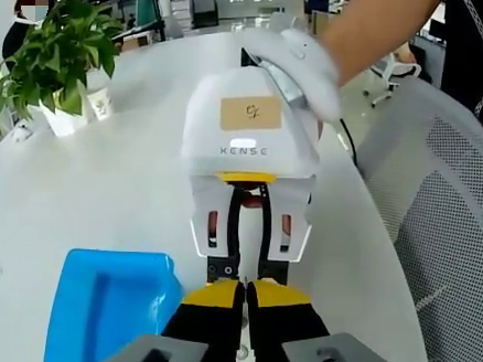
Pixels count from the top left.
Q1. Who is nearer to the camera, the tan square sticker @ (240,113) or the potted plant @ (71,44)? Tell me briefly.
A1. Looks like the tan square sticker.

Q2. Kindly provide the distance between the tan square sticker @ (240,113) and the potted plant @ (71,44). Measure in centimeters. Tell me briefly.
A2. Straight line: 49 centimetres.

